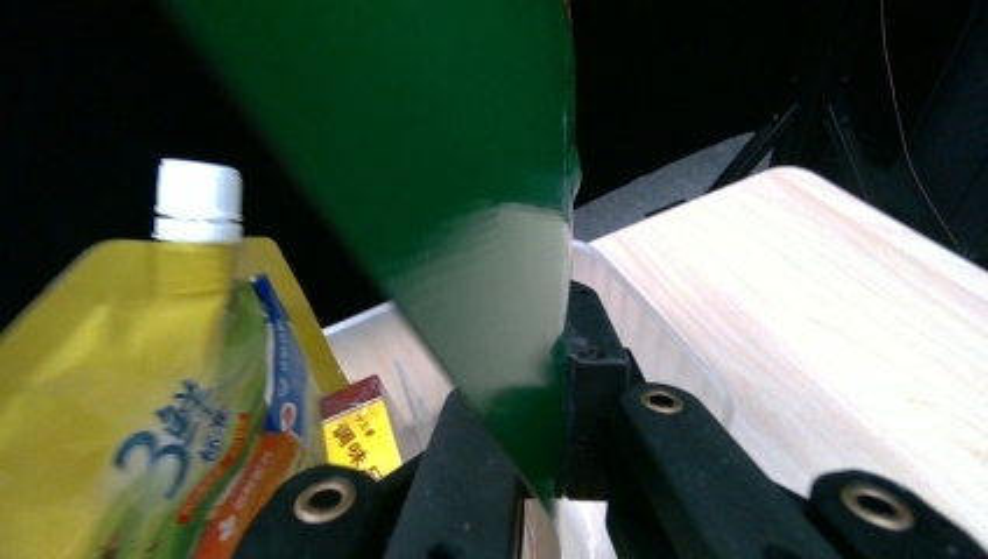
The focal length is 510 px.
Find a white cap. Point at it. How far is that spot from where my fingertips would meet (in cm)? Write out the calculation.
Where the fingertips would meet: pixel (533, 308), depth ≈ 11.2 cm
White cap: pixel (194, 201), depth ≈ 13.4 cm
Forward = object depth - fingertip depth = 13.4 - 11.2 = 2.2 cm
Right of the fingertips ≈ -8.8 cm
Down from the fingertips ≈ -2.7 cm
Distance = √(forward² + right² + down²) = √(2.2² + (-8.8)² + (-2.7)²) = 9.5 cm
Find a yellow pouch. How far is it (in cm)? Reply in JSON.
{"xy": [126, 385], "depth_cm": 11.9}
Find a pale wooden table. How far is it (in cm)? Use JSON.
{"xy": [840, 350], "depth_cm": 30.4}
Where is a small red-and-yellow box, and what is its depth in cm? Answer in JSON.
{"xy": [362, 429], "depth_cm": 16.7}
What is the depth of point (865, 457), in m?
0.26
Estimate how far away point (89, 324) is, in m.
0.11
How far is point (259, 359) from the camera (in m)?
0.17
